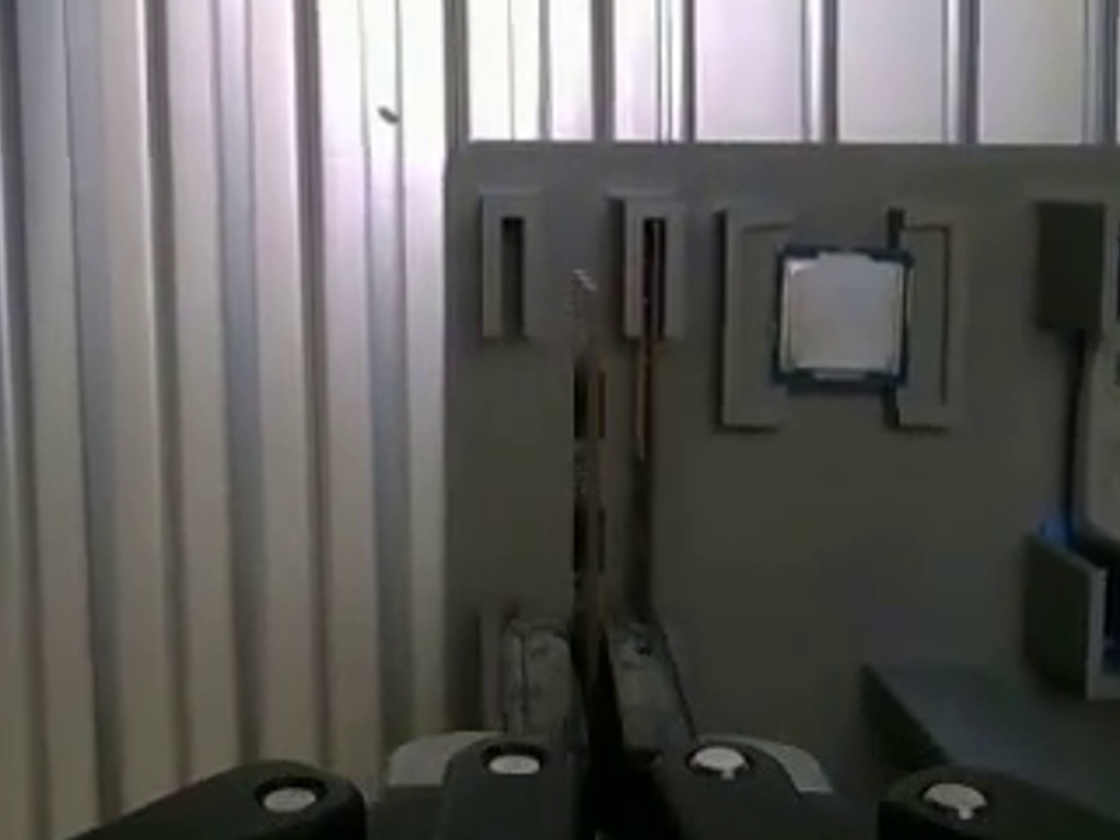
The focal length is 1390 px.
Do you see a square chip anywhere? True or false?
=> True
